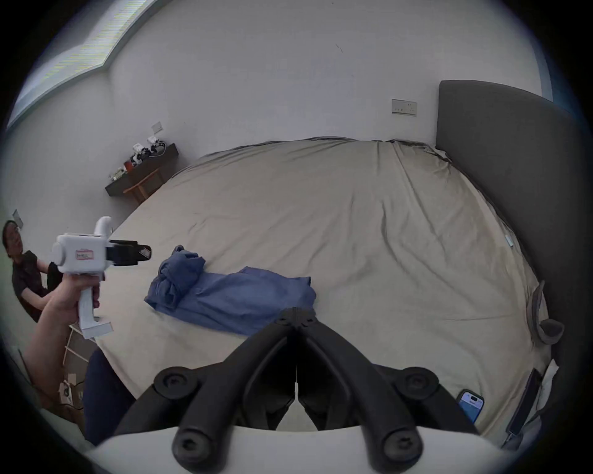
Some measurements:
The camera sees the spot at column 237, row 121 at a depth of 112.4 cm.
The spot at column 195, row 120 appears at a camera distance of 114.2 cm.
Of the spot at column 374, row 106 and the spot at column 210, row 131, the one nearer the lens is the spot at column 374, row 106.
